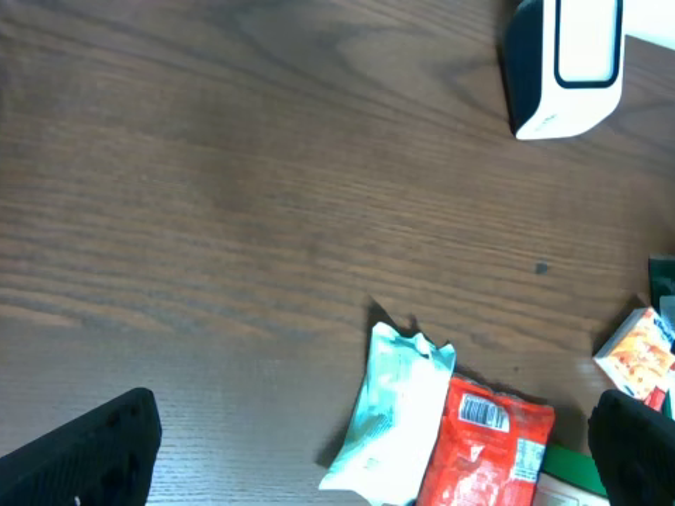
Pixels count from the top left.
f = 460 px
- I'm checking: the surface at (580, 152) further than 70 centimetres from the camera?
- nope
- How far is the surface at (432, 471) from where the picture was taken? No need to be exact. Write numbers in words.
- thirty-five centimetres
- what depth is the surface at (619, 242) at
No need to be exact. Write numbers in words.
- forty-five centimetres
